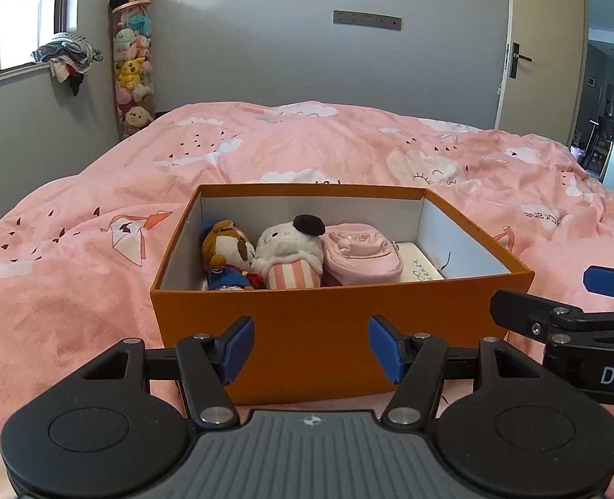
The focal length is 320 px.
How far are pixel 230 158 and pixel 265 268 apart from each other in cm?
30.7

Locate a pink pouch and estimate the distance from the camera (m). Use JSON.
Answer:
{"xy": [364, 255], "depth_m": 0.342}

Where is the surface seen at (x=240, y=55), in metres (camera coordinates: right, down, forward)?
(-0.412, -1.195, 1.666)

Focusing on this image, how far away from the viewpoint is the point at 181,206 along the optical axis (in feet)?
1.46

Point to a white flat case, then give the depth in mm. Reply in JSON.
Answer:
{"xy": [421, 266], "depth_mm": 381}

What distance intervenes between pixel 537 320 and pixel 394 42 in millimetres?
1986

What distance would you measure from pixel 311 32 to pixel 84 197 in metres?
1.73

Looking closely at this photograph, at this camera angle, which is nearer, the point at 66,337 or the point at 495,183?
the point at 66,337

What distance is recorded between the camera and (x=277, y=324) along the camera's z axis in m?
0.19

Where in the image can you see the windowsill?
[13,75]

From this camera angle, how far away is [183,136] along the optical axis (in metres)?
0.81

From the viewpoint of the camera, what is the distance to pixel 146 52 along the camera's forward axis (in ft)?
5.03

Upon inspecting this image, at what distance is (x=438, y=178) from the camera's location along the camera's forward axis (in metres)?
0.62

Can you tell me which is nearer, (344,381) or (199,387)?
(199,387)

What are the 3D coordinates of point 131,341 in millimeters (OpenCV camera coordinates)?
(-57, 30, 90)

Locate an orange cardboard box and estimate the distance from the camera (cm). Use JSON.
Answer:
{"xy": [310, 328], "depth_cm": 19.3}

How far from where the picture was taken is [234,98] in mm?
1818

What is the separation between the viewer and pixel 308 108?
1.07 m

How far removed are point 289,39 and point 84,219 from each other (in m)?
1.74

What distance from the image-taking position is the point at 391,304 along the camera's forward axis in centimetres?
19.4

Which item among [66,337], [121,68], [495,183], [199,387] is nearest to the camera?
[199,387]

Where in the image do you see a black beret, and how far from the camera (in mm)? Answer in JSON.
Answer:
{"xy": [309, 225], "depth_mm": 343}
